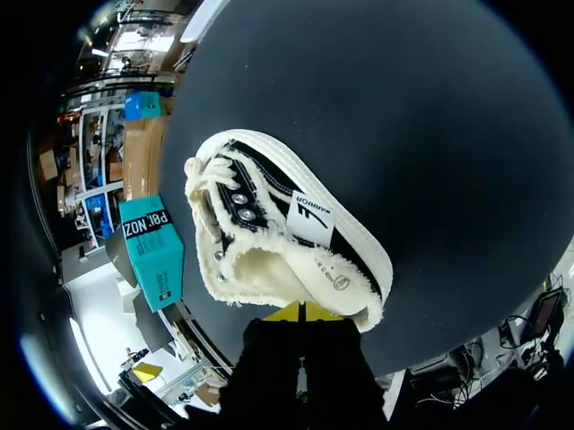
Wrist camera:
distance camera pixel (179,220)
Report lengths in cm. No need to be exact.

Looks like 39 cm.

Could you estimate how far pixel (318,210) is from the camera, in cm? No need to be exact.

Approximately 13 cm.

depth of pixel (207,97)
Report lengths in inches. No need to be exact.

Close to 9 in.

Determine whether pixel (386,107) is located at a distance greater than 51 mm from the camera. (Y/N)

Y.

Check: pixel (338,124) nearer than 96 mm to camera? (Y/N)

N.

